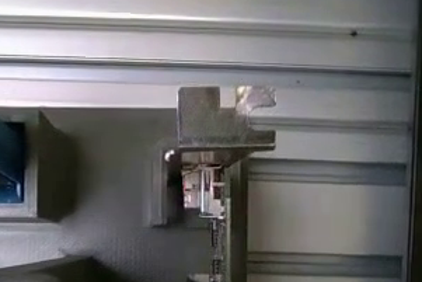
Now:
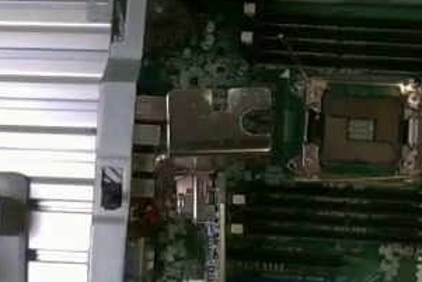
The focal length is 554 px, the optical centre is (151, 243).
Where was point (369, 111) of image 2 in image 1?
out of view
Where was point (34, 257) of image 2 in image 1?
[258, 267]
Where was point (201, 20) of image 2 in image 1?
out of view
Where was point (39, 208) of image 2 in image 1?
[271, 176]
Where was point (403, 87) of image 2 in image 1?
out of view
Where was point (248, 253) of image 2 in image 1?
out of view
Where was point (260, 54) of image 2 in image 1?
out of view
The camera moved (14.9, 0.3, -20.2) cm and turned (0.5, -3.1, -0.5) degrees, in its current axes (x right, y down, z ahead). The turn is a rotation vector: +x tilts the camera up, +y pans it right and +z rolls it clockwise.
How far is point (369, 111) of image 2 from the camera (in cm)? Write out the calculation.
In image 1: out of view, so can't triangulate
Depth by eye ≈ 39.4 cm
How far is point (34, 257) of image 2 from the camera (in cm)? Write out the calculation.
In image 1: (258, 267)
Lens distortion: small
Corrected for the turn = (258, 267) rotated by (-0.5, 3.1, 0.5) degrees = (289, 273)
Parallax in x = 289 - 34 = 255 px
Pixels from centre = 289 - 151 = 138 px
Depth = (focal length * move right - pixels from centre * move ahead) / parallax = (554 * 14.9 - 138 * (-20.2)) / 255 = (8254.6 - (-2787.6)) / 255 = 11042.2 / 255 = 43.3 cm
